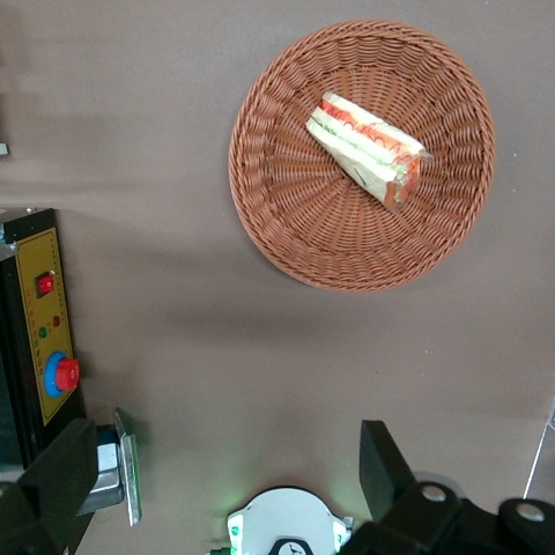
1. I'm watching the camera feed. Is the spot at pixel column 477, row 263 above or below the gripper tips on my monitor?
above
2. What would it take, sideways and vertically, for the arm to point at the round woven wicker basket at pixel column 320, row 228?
right 8.3cm, up 5.4cm
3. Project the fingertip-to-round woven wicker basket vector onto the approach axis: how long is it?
41.2cm
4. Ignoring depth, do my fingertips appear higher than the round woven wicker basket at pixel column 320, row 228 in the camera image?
no
